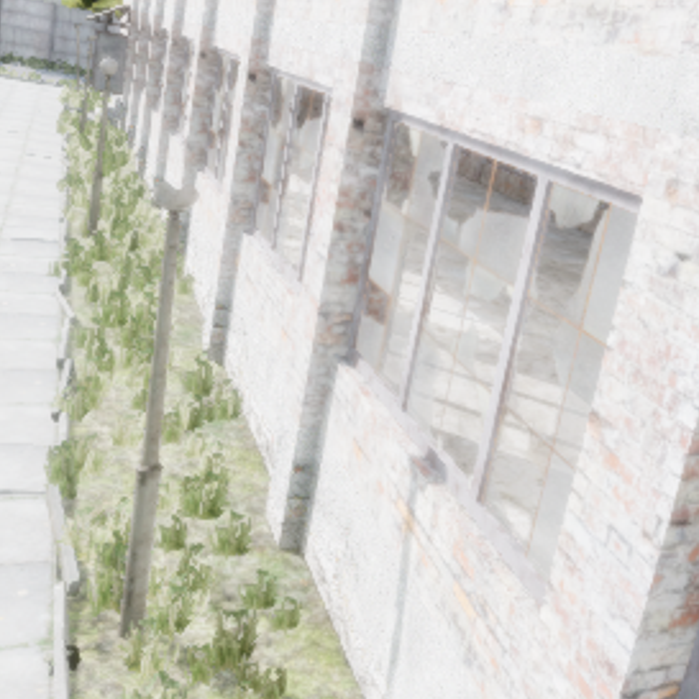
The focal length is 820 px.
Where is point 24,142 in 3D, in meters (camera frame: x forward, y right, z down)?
(25.95, -9.35, -6.31)

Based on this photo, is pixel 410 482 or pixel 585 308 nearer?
pixel 410 482

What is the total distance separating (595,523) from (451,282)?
33.3 ft

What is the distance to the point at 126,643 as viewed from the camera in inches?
248

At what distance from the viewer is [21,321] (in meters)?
12.3

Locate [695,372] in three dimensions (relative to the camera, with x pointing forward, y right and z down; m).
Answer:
(2.80, 1.25, 0.08)

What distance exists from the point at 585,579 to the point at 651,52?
2.30 m

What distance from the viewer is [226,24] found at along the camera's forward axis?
1333 centimetres

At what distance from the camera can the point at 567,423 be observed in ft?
27.7

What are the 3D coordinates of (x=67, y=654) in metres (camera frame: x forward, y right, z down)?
(6.32, -1.84, 2.05)

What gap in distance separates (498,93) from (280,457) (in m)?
4.45

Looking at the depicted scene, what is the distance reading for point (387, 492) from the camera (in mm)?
6039

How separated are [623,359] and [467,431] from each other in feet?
15.7

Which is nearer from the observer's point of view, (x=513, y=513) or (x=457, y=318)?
(x=513, y=513)

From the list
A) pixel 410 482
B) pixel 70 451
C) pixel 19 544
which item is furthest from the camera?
pixel 70 451

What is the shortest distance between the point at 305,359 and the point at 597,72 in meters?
4.25

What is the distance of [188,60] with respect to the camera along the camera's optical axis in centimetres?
1877

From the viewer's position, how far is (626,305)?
3.18 m

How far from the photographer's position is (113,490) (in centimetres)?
854

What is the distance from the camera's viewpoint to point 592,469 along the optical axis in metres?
3.38

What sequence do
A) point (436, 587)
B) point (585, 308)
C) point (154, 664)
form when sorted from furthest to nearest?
point (585, 308), point (154, 664), point (436, 587)

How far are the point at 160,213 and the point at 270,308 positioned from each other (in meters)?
11.2

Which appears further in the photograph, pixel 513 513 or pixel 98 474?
pixel 98 474
